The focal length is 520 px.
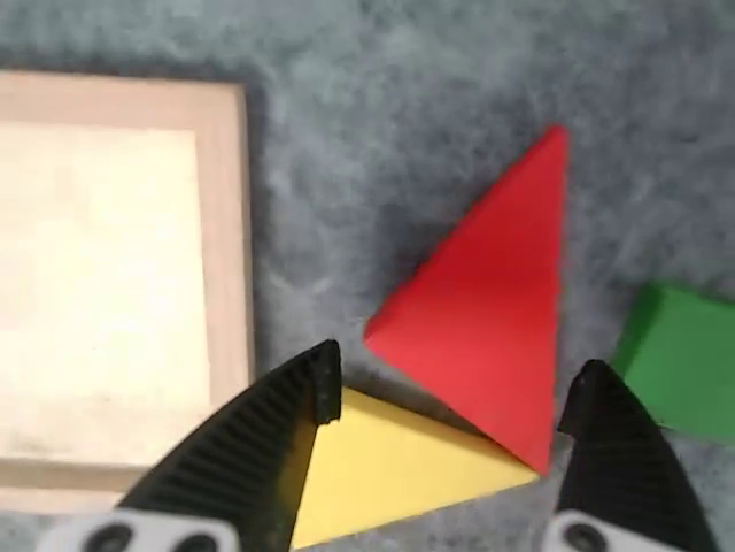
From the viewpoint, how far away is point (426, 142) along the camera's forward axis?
0.125 m

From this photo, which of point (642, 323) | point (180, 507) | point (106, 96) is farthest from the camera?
point (642, 323)

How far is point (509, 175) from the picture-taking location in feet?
0.402

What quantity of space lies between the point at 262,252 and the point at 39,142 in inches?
2.29

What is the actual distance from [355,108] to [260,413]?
7.1cm

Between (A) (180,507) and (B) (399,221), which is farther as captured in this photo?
(B) (399,221)

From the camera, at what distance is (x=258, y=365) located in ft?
0.488

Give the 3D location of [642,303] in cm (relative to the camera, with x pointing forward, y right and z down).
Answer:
(13.6, 7.3, 0.9)

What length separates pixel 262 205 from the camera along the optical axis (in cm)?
13.1

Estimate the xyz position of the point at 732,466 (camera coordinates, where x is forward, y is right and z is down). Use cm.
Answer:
(15.6, 11.1, 5.9)

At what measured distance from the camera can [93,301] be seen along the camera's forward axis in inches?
5.51

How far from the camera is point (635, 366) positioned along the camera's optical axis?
13.6 centimetres

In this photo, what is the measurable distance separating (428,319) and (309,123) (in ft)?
0.182

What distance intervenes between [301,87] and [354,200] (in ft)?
0.095

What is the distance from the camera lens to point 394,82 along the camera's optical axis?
12.0 cm

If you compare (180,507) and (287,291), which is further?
(287,291)

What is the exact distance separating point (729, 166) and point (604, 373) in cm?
6.1

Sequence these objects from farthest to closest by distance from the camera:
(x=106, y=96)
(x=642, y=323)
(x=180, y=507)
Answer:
(x=642, y=323) → (x=106, y=96) → (x=180, y=507)

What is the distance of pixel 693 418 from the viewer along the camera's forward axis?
5.50 inches

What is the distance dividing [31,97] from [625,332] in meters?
0.155

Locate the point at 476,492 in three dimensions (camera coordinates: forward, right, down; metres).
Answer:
(0.152, 0.033, 0.065)

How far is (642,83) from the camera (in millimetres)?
119

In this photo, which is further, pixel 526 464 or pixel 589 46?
pixel 526 464
